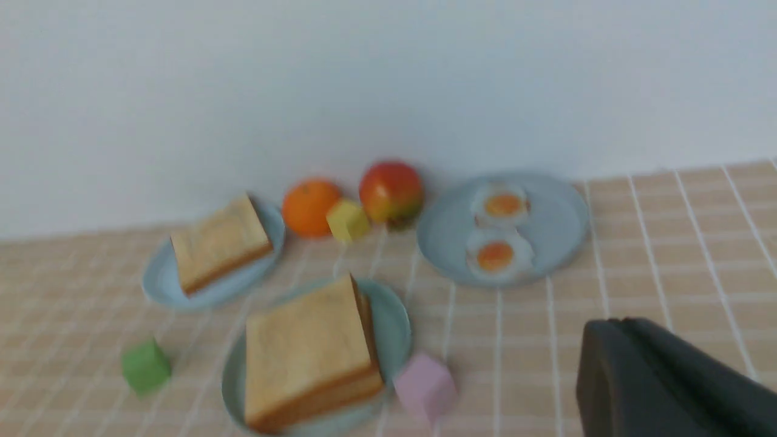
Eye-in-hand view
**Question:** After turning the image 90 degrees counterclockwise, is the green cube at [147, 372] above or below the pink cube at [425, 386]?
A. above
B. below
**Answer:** B

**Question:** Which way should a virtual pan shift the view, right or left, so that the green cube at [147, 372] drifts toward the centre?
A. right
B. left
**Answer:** B

